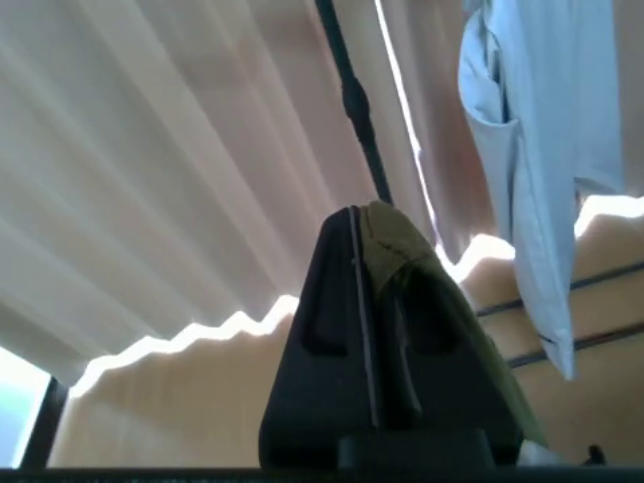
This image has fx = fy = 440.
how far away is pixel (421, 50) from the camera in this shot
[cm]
80.2
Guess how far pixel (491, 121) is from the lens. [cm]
60.2
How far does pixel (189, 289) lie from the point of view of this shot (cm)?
120.3
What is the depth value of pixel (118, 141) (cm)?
85.3
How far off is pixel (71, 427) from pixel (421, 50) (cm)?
149.3
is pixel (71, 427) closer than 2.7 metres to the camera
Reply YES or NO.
YES
